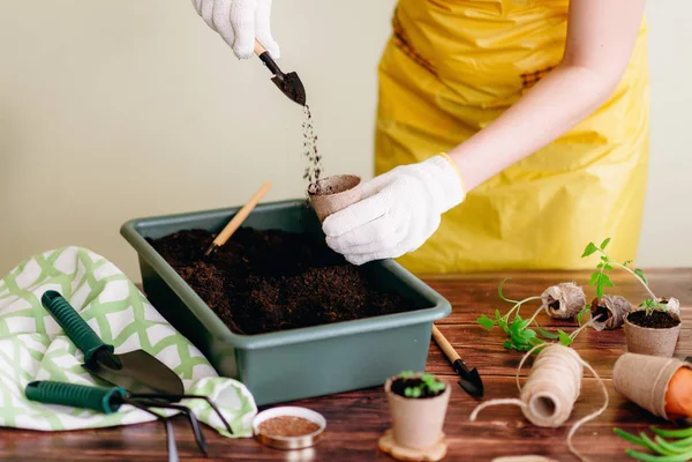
The width across the white gardening glove at column 396, row 211 works out to 10 cm.
The camera is separated from the green plastic tray at column 288, row 348 by 134 cm.
Depth-wise, of the white gardening glove at column 396, row 211 and the small glass dish of seeds, the nearer is the small glass dish of seeds.
Based on the photo, the length of the green plastic tray at column 288, row 348 is estimated at 34 cm.
By my estimate, the soil pile in tray at column 275, row 281 is 151 cm from the camera.
In real life, the small glass dish of seeds is about 7 cm long.
